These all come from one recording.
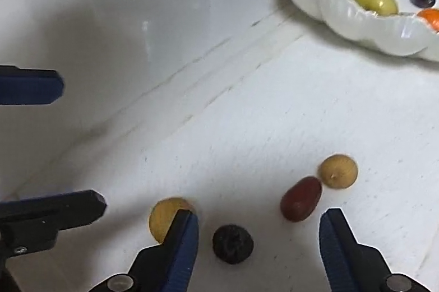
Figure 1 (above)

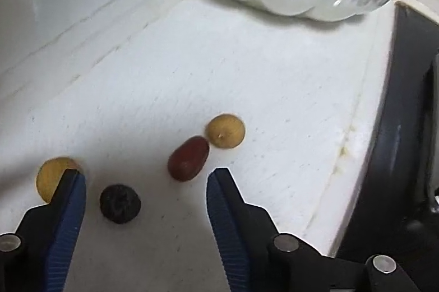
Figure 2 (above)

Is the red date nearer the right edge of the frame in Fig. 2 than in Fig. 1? No.
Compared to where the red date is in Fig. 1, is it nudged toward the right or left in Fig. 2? Left.
